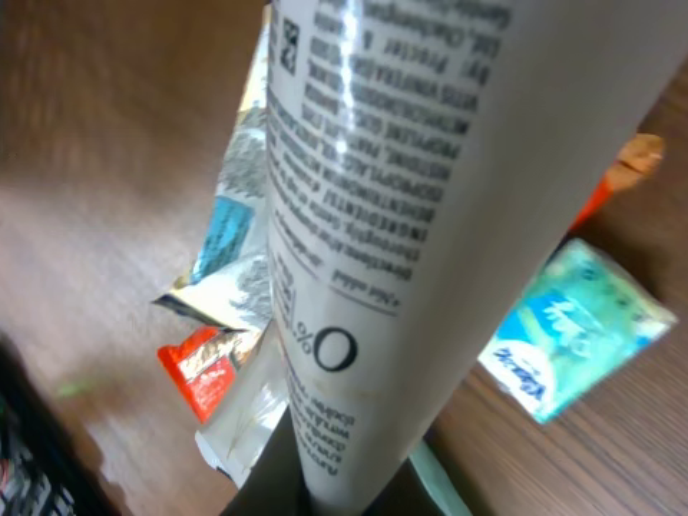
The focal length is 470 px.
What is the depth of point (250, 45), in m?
0.32
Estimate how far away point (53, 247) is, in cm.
44.2
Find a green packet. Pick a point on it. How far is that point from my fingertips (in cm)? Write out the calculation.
Where the fingertips would meet: pixel (333, 427), depth ≈ 9.5 cm
Green packet: pixel (585, 320), depth ≈ 20.4 cm
Ahead = object depth - fingertip depth = 20.4 - 9.5 = 10.9 cm
Right of the fingertips ≈ 11.1 cm
Down from the fingertips ≈ -0.7 cm
Straight-line distance = √(ahead² + right² + down²) = √(10.9² + 11.1² + (-0.7)²) = 15.6 cm
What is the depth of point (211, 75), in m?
0.34
